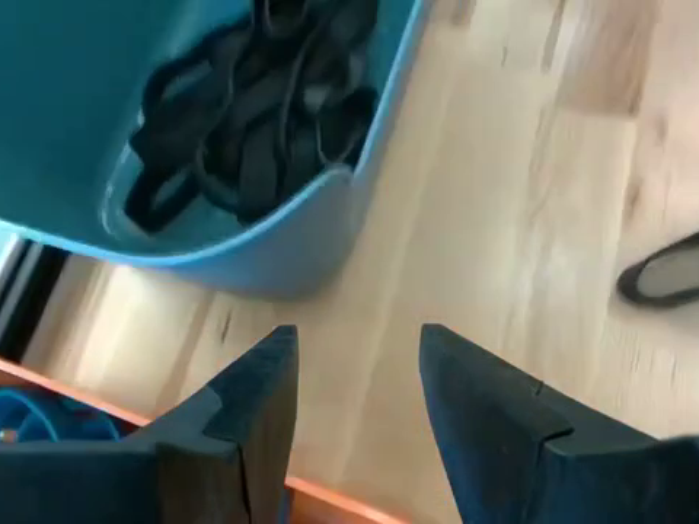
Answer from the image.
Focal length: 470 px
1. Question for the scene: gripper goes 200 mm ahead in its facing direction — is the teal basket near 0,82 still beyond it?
No.
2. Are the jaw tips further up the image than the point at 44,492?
Yes.
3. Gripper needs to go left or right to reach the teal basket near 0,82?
Left.
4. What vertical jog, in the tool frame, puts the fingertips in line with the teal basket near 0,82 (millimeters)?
62 mm up.
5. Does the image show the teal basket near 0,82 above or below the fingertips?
Above.
